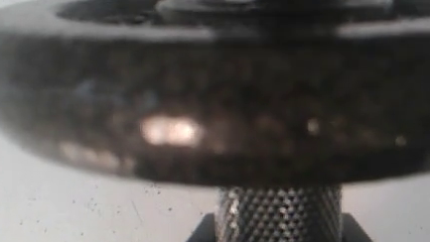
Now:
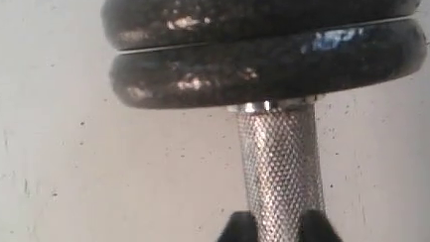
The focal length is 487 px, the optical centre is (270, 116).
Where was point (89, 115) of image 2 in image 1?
out of view
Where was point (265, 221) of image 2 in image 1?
moved
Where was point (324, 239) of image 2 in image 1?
on the gripper
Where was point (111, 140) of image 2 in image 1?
out of view
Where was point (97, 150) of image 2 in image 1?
out of view
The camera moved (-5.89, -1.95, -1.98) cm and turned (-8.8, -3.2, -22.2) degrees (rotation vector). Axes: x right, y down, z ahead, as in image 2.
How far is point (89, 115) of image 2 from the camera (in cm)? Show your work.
In image 1: out of view, so can't triangulate
Depth by eye: about 18.9 cm
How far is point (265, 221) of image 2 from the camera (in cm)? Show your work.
In image 1: it moved, so can't triangulate
Depth by eye: about 11.5 cm
